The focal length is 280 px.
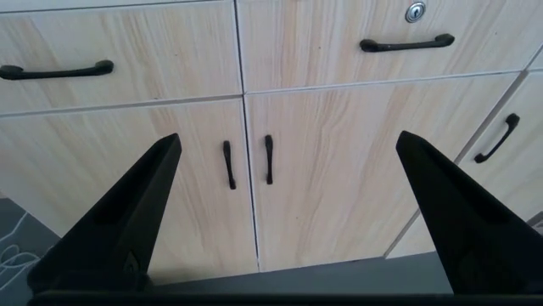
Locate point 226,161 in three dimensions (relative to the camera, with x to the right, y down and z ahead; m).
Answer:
(-0.079, 0.014, 0.501)

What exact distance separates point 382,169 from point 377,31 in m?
0.334

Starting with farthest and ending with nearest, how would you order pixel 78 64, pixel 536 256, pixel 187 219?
pixel 187 219 > pixel 78 64 > pixel 536 256

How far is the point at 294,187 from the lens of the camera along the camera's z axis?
614 millimetres

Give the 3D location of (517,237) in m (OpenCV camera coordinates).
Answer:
(0.064, 0.021, 0.071)

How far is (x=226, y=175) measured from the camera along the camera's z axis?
0.548 m

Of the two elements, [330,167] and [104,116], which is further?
[330,167]

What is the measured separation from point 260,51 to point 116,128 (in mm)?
251

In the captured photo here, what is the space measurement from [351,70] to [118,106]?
0.336m

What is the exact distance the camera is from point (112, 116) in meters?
0.400

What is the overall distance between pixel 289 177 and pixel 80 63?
1.318ft

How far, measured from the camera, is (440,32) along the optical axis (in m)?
0.363

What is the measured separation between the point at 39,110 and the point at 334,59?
16.29 inches

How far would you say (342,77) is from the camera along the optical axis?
15.81 inches

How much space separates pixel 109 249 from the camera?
0.214 ft

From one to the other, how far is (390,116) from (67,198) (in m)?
0.642

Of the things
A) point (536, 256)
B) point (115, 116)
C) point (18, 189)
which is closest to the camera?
point (536, 256)

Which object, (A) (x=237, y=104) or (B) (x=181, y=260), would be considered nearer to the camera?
(A) (x=237, y=104)

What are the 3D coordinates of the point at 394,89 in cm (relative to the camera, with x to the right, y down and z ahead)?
(19.8, -10.2, 43.3)

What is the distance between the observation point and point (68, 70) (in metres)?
0.329

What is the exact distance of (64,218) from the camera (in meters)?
0.595

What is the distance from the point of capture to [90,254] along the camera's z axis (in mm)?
64
